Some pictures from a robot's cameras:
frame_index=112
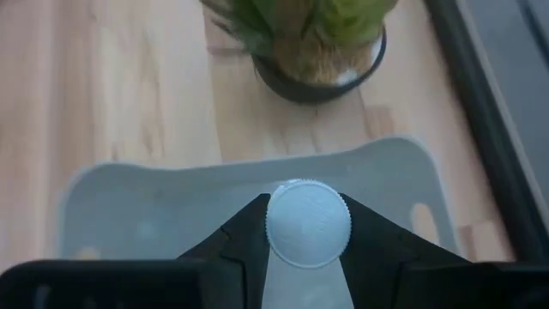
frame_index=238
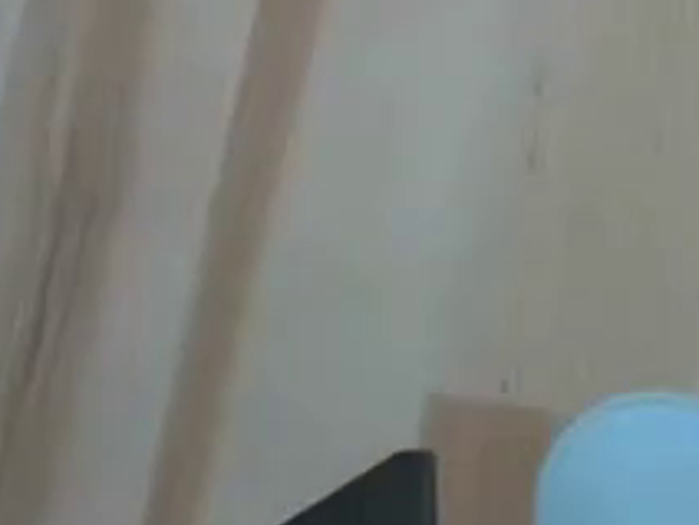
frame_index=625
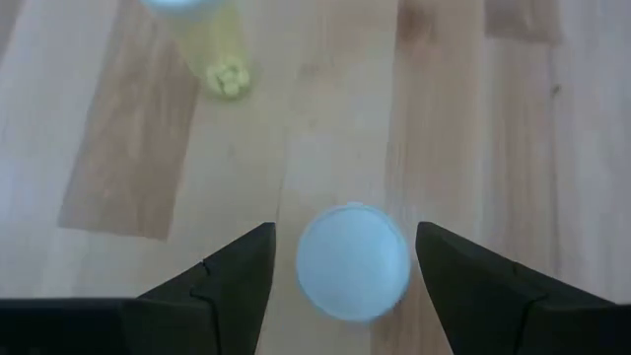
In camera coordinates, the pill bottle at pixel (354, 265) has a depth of 8 cm.
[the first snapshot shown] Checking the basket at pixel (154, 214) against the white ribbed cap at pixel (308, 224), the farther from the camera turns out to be the basket.
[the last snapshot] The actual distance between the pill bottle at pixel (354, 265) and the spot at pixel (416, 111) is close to 10 cm.
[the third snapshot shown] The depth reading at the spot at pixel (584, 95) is 15 cm.
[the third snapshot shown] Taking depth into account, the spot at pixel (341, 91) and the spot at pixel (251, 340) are 11 cm apart.
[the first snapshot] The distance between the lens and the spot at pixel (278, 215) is 8 cm.
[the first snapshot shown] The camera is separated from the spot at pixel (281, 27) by 16 cm.
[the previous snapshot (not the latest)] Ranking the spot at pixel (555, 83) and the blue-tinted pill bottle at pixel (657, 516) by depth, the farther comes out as the spot at pixel (555, 83).
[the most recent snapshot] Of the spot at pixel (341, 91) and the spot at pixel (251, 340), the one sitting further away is the spot at pixel (341, 91).
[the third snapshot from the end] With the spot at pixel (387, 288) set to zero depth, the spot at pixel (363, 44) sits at 12 cm.
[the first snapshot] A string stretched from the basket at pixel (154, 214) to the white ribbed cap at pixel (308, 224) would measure 16 cm.
